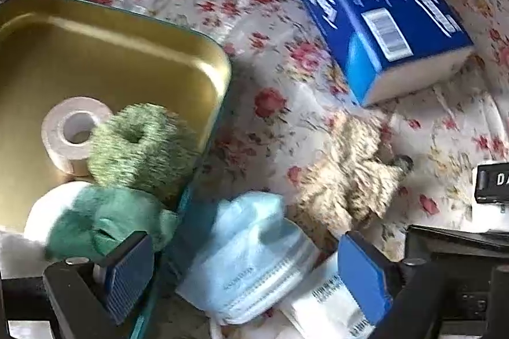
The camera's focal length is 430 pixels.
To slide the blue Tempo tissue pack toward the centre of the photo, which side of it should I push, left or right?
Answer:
Right.
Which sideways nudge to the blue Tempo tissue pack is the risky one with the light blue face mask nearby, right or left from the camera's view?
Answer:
Left.
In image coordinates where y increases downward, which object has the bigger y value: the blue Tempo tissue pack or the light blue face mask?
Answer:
The light blue face mask.
